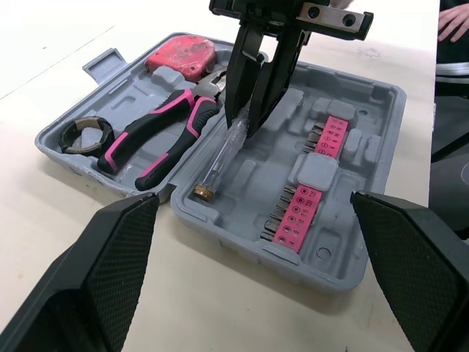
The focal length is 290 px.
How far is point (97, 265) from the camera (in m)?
0.060
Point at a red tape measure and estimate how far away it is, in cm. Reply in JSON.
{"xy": [180, 54], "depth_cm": 27.9}
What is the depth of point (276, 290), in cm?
16.1
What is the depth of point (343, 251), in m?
0.167
